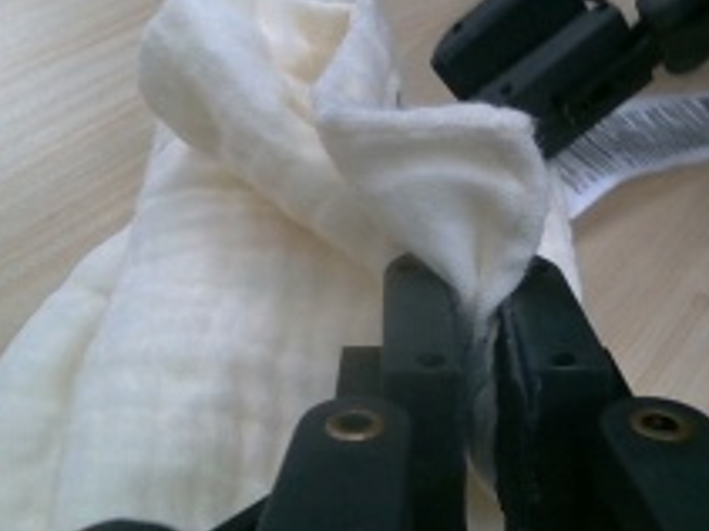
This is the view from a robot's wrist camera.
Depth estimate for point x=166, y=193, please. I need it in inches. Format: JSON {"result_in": 6}
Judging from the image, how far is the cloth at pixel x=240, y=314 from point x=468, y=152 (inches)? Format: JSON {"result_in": 2}
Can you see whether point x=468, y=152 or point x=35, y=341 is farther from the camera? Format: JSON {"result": "point x=35, y=341"}
